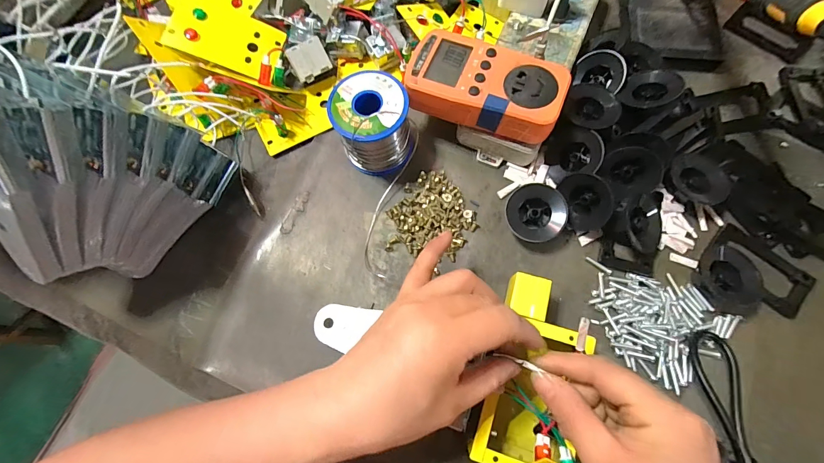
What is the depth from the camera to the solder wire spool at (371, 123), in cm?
31.2
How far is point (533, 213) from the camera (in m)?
0.294
